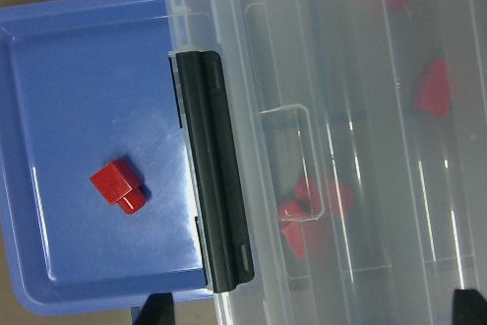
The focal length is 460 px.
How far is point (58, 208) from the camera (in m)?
0.51
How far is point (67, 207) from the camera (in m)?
0.51
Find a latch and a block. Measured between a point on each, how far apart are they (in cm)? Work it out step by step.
Latch: at (212, 175), depth ~ 32.5 cm
Block: at (117, 184), depth ~ 47.7 cm
Difference across the image ~ 12.2 cm
Depth difference = 47.7 - 32.5 = 15.2 cm
Total distance = sqrt(difference across the image**2 + depth difference**2) = sqrt(12.2**2 + 15.2**2) = 19.5 cm
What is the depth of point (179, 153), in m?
0.50
